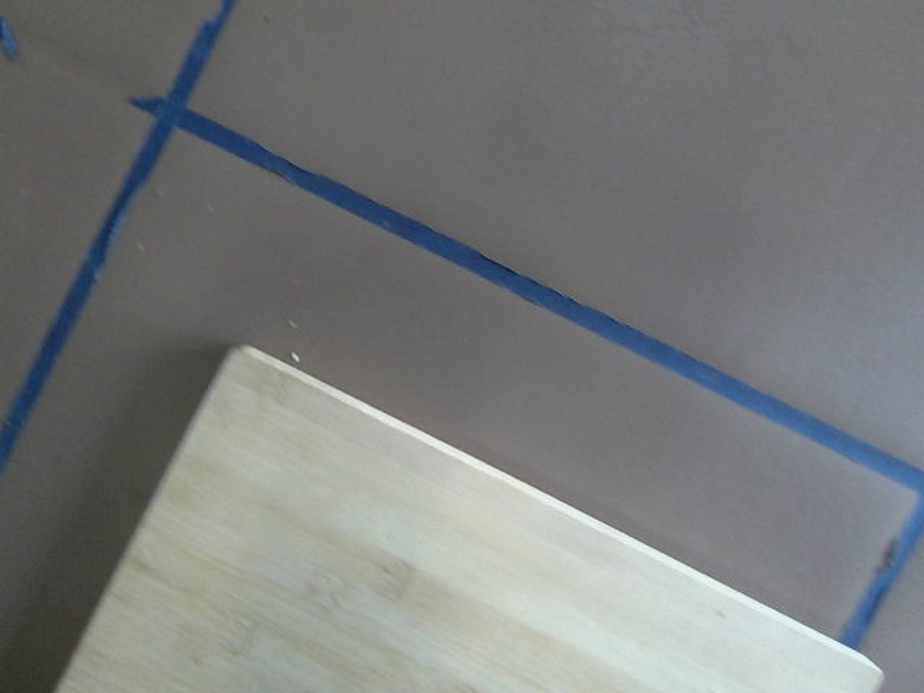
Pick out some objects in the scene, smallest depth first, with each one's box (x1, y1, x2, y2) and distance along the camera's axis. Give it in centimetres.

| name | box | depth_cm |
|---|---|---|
| light wooden board | [58, 348, 881, 693] | 29.5 |
| blue tape strip | [0, 17, 19, 59] | 31.1 |
| blue tape strip | [0, 0, 237, 472] | 31.3 |
| blue tape strip | [178, 110, 924, 489] | 31.7 |
| blue tape strip | [842, 495, 924, 648] | 32.1 |

